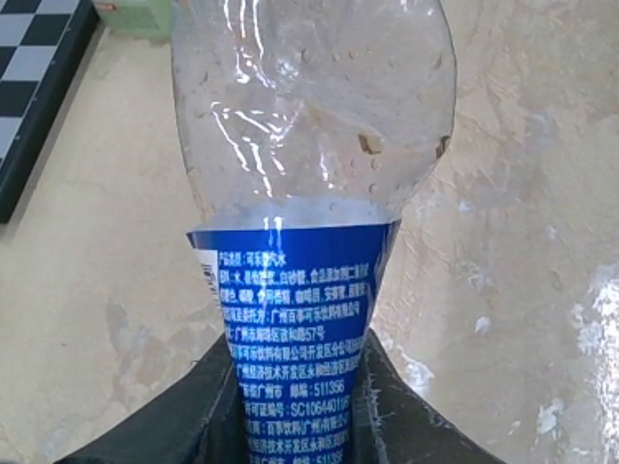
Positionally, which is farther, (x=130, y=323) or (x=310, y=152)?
(x=130, y=323)

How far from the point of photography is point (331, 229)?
0.101 metres

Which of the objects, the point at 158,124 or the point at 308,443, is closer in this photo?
the point at 308,443

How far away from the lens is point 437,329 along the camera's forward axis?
0.355m

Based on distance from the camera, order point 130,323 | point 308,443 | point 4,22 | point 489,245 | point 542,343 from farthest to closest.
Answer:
point 4,22
point 130,323
point 489,245
point 542,343
point 308,443

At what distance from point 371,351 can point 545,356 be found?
244 millimetres

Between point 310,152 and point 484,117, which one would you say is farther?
point 484,117

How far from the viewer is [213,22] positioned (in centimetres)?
10.6

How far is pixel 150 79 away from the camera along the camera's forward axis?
1.640ft

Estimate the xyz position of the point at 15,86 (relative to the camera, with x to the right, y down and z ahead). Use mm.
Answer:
(-223, -111, 497)

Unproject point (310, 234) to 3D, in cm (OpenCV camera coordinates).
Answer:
(0.0, 0.0, 10.0)

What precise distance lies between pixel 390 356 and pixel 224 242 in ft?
0.869

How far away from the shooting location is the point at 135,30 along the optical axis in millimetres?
514

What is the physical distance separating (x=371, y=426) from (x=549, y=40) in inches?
16.43

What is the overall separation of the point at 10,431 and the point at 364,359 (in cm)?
33.5

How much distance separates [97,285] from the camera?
1.370 feet

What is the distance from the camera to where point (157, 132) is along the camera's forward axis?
472mm

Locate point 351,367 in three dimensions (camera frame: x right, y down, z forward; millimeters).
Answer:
(7, 22, 104)

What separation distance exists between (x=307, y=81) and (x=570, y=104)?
0.354m

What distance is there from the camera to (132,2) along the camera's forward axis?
485 mm

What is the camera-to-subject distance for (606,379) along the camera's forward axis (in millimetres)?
323

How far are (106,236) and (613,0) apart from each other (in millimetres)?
389

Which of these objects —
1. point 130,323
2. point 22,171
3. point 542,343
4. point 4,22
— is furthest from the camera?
point 4,22
